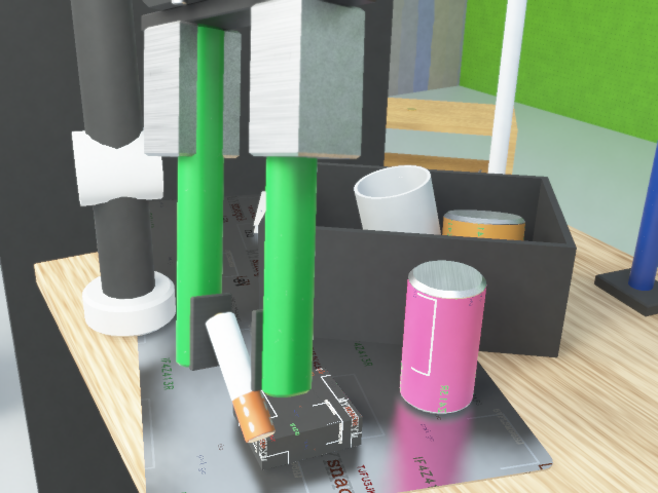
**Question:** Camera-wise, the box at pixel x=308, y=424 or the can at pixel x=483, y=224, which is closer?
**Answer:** the box

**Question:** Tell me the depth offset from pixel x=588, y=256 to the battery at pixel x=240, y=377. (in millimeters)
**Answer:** -738mm

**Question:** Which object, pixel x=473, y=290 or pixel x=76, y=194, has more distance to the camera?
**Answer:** pixel x=76, y=194

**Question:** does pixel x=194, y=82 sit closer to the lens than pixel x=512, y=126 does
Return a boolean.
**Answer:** true

